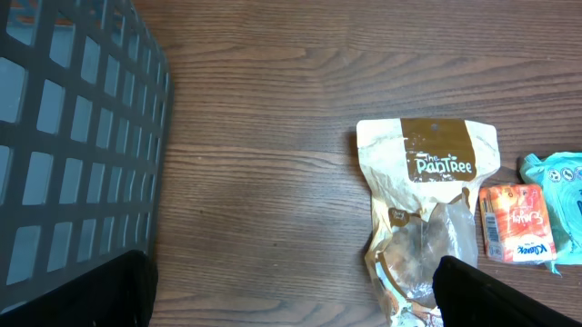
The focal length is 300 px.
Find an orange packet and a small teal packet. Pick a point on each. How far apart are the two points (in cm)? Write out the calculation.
Orange packet: at (514, 210), depth ~ 29.1 cm
Small teal packet: at (555, 173), depth ~ 29.9 cm
Offset across the image ~ 6.0 cm
Depth offset = 29.9 - 29.1 = 0.8 cm
Straight-line distance = sqrt(offset across the image**2 + depth offset**2) = sqrt(6.0**2 + 0.8**2) = 6.1 cm
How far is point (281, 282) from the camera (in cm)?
31.6
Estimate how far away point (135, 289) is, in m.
0.088
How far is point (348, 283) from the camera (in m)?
0.314
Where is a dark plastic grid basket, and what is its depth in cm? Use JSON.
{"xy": [87, 86], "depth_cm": 17.5}
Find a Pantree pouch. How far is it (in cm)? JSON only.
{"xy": [429, 158], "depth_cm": 28.0}
